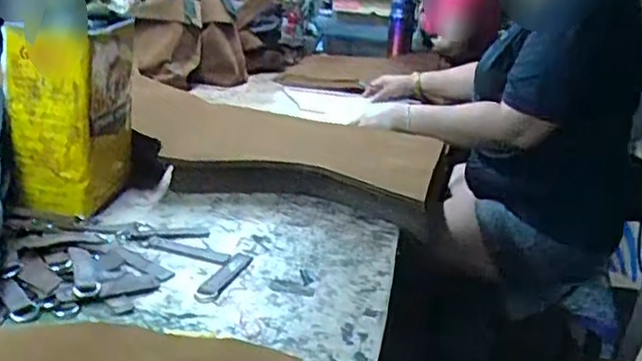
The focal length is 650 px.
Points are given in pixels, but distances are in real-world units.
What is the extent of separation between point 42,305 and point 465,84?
119.4cm

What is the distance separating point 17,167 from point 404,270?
0.853 metres

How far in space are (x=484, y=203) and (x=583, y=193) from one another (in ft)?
0.666

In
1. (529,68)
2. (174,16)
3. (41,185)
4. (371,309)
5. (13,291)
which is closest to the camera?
(13,291)

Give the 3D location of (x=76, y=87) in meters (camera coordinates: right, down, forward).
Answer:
(-0.295, -0.112, 0.776)

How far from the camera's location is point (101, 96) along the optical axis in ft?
2.720

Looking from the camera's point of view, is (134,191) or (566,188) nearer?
(134,191)

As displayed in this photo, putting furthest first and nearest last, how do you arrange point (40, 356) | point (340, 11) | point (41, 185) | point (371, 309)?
point (340, 11), point (41, 185), point (371, 309), point (40, 356)

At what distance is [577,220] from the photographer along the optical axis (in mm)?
1403

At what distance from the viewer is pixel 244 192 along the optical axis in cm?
98.6

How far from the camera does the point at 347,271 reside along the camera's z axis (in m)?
0.774

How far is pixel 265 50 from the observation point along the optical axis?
2034 mm

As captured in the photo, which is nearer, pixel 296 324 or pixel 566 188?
pixel 296 324

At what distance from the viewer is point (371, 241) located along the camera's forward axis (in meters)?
0.875

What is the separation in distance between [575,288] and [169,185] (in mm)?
842

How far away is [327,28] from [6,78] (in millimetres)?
1970

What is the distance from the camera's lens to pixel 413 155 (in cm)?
118.4

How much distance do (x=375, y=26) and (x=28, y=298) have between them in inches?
83.47

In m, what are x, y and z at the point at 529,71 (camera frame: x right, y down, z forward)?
(0.413, -0.216, 1.305)

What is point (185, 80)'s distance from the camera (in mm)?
1549

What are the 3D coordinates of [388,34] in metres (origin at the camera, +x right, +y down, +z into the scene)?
(0.257, -0.554, 2.487)

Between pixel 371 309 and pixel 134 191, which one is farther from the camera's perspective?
pixel 134 191

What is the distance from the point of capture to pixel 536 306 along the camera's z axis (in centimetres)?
135.8
